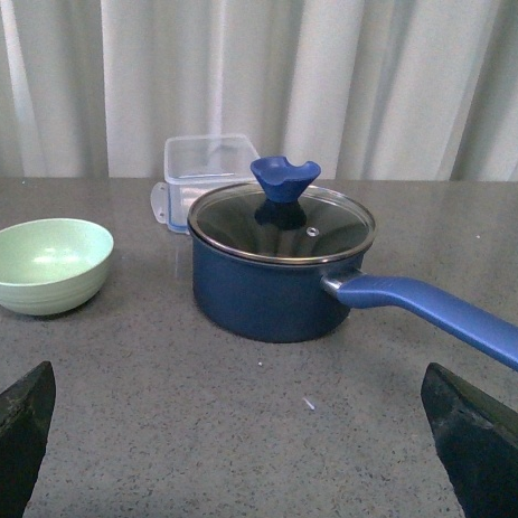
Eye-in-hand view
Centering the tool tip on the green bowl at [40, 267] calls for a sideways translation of 0.177 m left.
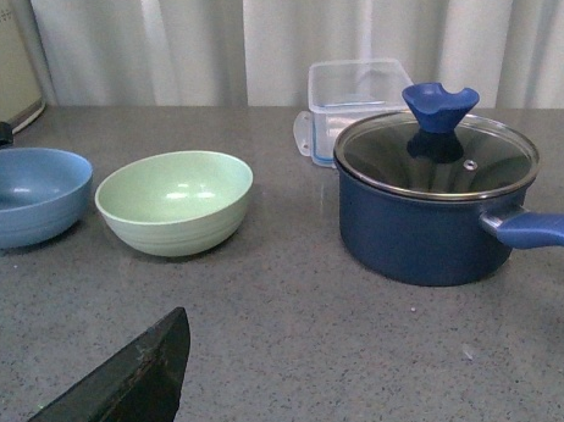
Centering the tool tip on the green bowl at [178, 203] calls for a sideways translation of 0.172 m left.
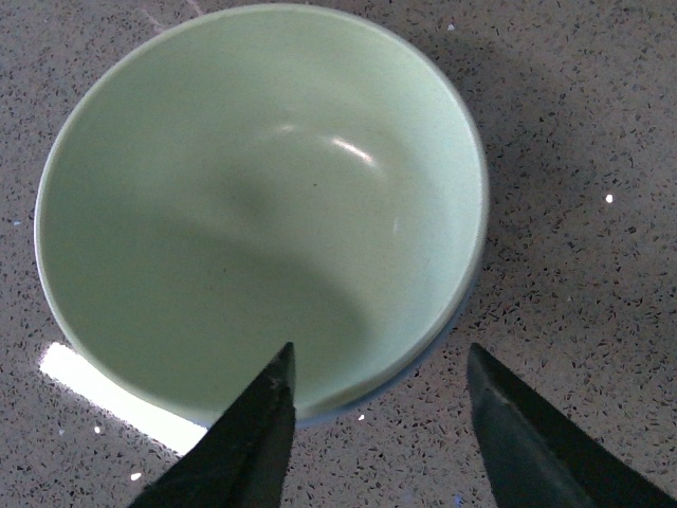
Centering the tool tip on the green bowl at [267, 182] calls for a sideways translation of 0.041 m left.
